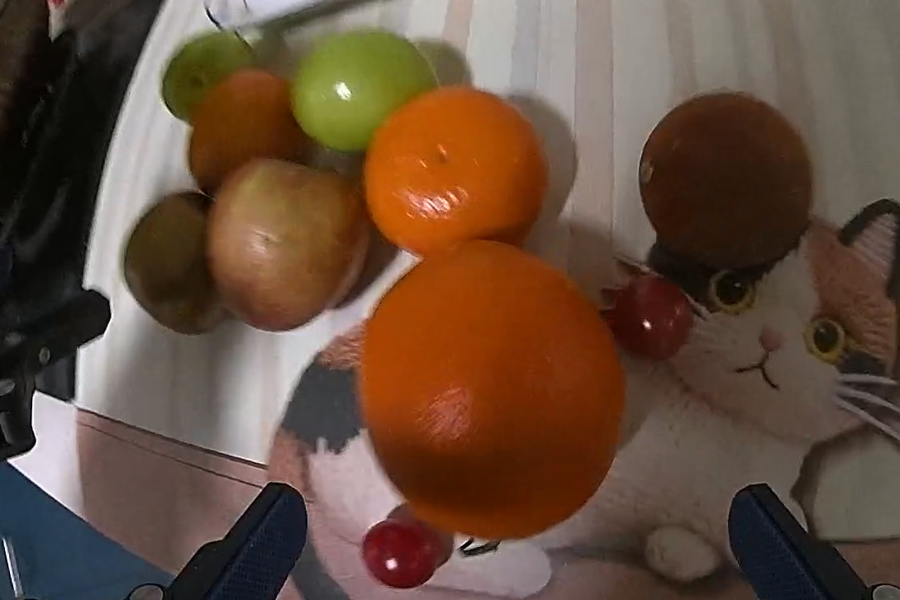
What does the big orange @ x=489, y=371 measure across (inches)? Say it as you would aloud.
three inches
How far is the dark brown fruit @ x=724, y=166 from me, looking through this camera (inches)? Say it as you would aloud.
five inches
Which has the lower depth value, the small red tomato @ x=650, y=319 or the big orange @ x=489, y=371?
the big orange
